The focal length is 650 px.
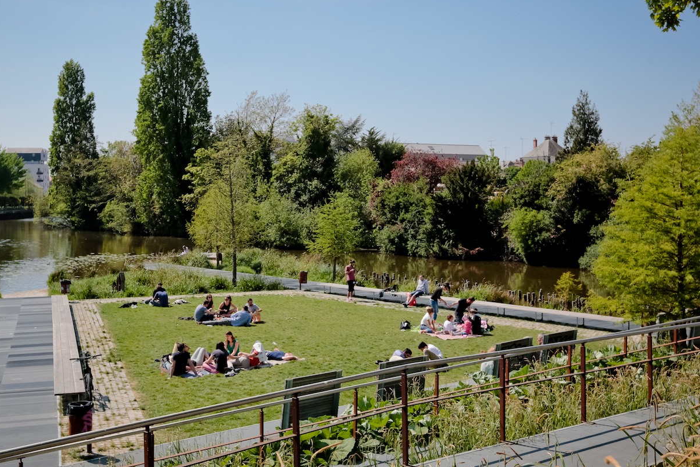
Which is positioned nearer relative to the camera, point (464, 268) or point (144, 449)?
point (144, 449)

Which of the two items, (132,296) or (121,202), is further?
(121,202)

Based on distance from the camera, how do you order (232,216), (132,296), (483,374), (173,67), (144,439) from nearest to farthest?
(144,439), (483,374), (132,296), (232,216), (173,67)

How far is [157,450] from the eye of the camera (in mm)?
8830

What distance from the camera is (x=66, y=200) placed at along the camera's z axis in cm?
7082

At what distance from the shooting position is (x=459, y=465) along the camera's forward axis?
5505 millimetres

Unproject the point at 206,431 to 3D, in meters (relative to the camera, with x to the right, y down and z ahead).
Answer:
(-2.30, 3.17, 10.43)

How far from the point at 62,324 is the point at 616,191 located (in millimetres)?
35751

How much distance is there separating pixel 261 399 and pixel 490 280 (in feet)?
114

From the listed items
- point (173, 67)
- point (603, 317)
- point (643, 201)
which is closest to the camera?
point (643, 201)

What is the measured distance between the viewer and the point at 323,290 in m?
27.1

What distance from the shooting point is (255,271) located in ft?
109

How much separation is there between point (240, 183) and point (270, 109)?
2856 cm

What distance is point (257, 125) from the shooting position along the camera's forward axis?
60921 millimetres

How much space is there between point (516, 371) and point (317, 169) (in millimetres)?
45638

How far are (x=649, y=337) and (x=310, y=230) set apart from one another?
4280cm

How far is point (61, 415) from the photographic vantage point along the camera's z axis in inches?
437

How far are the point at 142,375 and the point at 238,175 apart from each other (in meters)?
20.9

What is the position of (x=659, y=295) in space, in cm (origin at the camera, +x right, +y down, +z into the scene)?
(791, 158, 1696)

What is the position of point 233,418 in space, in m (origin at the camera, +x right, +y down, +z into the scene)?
(-2.01, 3.19, 11.21)

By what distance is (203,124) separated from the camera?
59.0m

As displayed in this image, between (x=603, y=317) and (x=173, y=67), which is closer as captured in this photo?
(x=603, y=317)

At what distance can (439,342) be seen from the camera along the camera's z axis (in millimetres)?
17769
